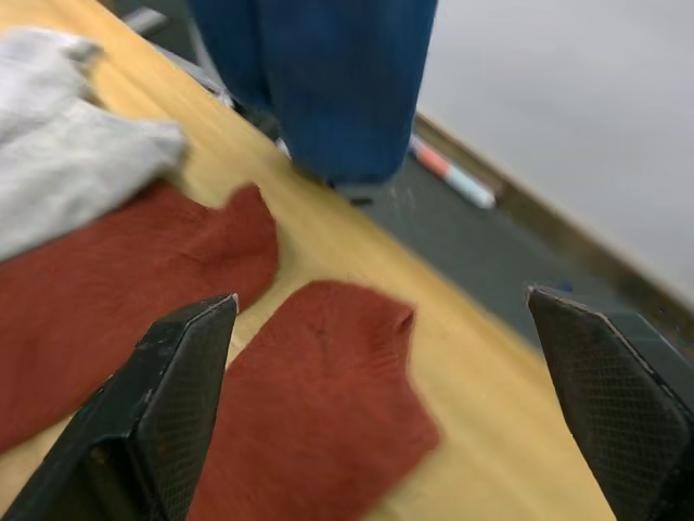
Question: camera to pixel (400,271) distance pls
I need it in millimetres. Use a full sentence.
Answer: The estimated depth of pixel (400,271) from the camera is 251 millimetres.

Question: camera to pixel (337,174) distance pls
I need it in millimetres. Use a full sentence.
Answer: The camera sees pixel (337,174) at a depth of 262 millimetres.

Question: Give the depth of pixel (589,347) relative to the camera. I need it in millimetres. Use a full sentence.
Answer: The depth of pixel (589,347) is 78 millimetres.

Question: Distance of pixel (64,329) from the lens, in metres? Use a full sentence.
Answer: In this image, the depth of pixel (64,329) is roughly 0.202 metres.

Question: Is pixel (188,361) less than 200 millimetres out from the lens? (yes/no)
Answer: yes

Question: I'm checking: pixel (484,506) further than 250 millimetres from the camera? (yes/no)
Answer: no

